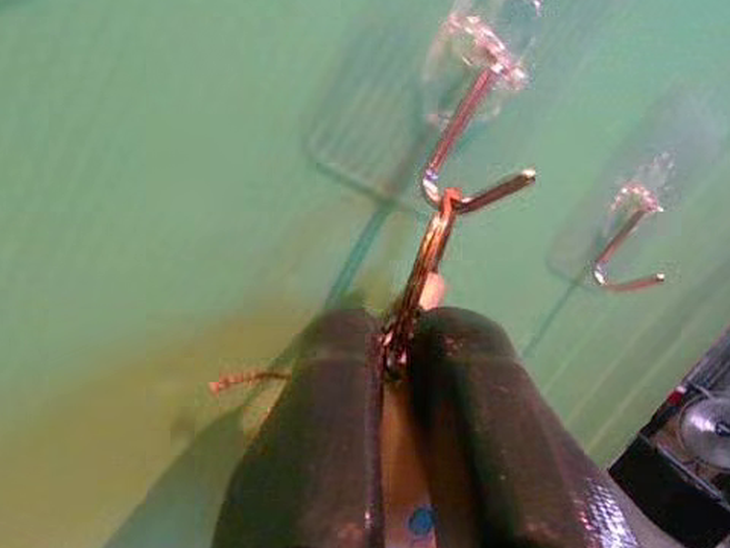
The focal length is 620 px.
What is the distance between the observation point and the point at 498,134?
11.1cm

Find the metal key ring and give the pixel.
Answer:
(425,262)

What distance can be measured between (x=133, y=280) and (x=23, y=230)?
0.016 metres

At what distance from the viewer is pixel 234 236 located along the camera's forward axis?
0.088m

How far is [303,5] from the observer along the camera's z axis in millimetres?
77

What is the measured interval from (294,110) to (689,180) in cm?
13.4

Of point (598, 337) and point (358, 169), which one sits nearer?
point (358, 169)

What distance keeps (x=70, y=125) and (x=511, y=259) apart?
0.095 m

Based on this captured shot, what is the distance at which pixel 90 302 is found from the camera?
0.259ft

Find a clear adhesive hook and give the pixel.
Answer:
(470,89)

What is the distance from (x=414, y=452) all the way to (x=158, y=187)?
0.054 m

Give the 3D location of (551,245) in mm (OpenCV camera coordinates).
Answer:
(43, -6, 145)

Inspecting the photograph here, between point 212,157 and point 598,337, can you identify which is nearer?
point 212,157

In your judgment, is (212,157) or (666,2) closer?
(212,157)

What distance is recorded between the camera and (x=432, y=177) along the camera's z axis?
0.103 m

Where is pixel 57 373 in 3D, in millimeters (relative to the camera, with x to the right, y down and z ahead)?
(-41, 13, 81)

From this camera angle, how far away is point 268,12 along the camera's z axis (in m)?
0.075

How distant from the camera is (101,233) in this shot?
0.247 ft

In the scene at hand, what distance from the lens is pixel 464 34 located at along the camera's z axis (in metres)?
0.095
